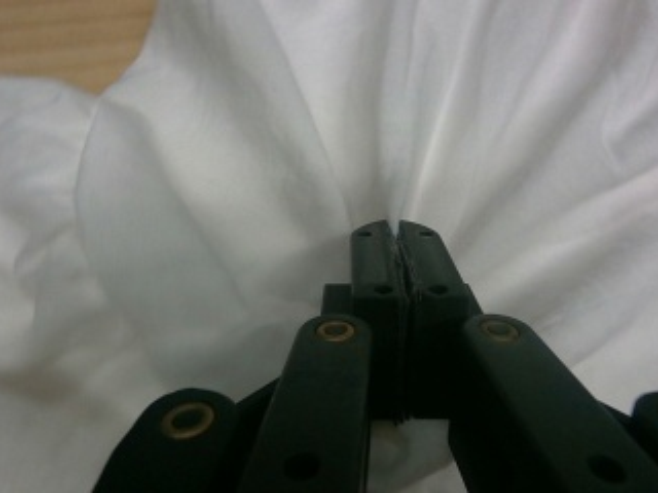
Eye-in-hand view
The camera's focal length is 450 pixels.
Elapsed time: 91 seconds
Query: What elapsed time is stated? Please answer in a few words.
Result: 91 seconds
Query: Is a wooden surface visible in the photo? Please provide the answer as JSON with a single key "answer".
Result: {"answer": "yes"}
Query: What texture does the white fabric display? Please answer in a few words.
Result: Wrinkled, with soft folds
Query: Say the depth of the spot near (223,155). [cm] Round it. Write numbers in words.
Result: Twelve centimetres.
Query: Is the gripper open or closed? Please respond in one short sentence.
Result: The gripper is closed.
